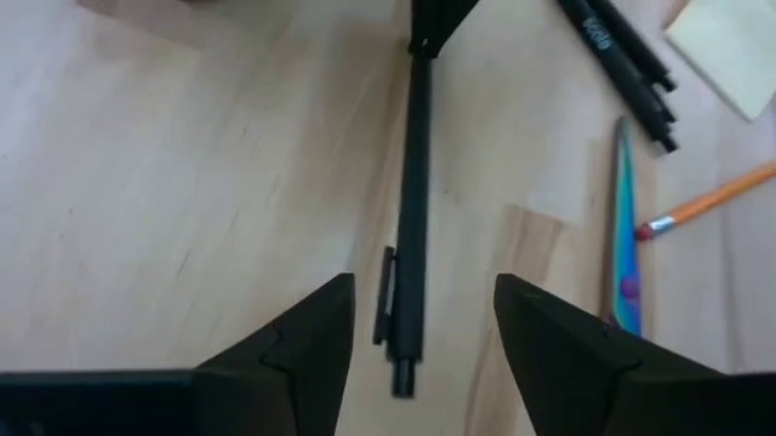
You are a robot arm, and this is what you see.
### Gust hitting the long black pen at x=623, y=74 on its centre-facing side: would it move right or left in the photo?
right

### If the camera image were mistakenly flipped horizontally, would the long black pen at x=623, y=74 appear to the right or left of the gripper?
left

